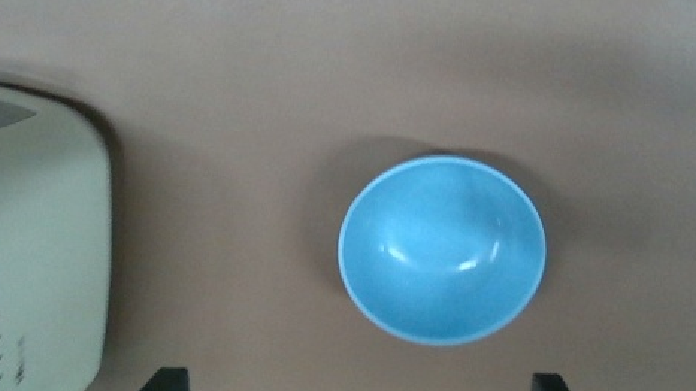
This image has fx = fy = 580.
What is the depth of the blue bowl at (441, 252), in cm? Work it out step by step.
Real size ~ 13.5 cm
Edges: (372, 181), (512, 320)
Size in pixels = sqrt((512 - 372)**2 + (320 - 181)**2) = 197 px
Depth = focal length * real size / size in pixels = 580 * 13.5 / 197 = 39.7 cm
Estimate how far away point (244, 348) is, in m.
0.473
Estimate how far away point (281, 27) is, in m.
0.388
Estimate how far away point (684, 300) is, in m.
0.440
